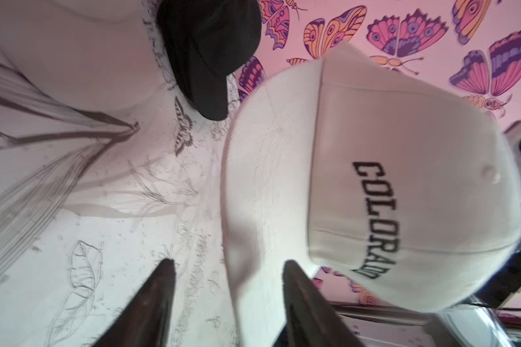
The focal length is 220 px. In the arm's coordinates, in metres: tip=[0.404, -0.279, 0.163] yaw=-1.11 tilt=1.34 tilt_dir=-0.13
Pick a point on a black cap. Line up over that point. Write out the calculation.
Black cap: at (209, 10)
Going straight down, the gripper lands at: (24, 270)
Offset right in the picture ≈ 0.061 m
Offset up in the picture ≈ 0.291 m
Picture right, in the arm's axes = (cos(yaw), sin(yaw)) = (cos(-1.11), sin(-1.11)) = (0.445, -0.896)
Picture up, in the arm's axes = (-sin(yaw), cos(yaw)) = (0.896, 0.445)
Move = offset right × picture right + offset up × picture up = 0.061 × (0.445, -0.896) + 0.291 × (0.896, 0.445) = (0.288, 0.075) m
Target = tip + move = (0.404, -0.279) + (0.288, 0.075) = (0.692, -0.204) m
Distance to move = √(0.288² + 0.075²) = 0.298 m
Lined up before moving (within 0.02 m)? 0.298 ≥ 0.02, so no
